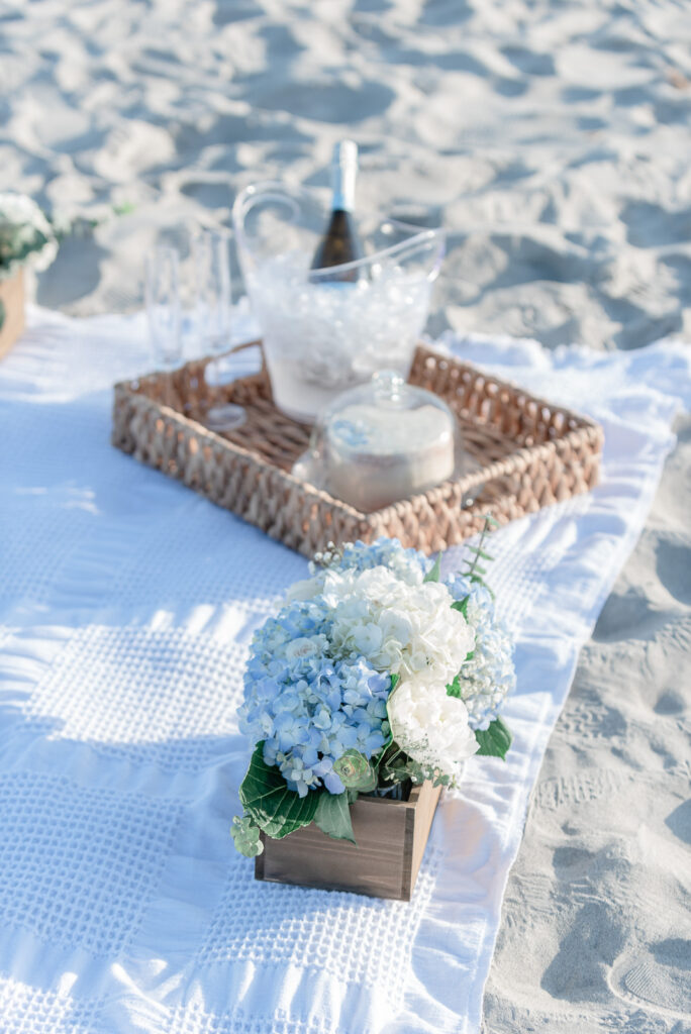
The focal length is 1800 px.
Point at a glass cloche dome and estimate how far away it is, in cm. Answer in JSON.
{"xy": [384, 444], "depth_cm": 190.9}
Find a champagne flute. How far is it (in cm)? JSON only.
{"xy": [215, 318], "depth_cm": 211.7}
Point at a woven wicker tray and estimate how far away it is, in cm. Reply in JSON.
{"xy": [311, 516], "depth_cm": 188.2}
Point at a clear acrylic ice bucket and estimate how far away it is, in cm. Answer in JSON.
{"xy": [328, 308], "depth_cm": 204.2}
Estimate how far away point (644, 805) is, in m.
1.659
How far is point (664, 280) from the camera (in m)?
2.700
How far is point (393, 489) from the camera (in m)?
1.916
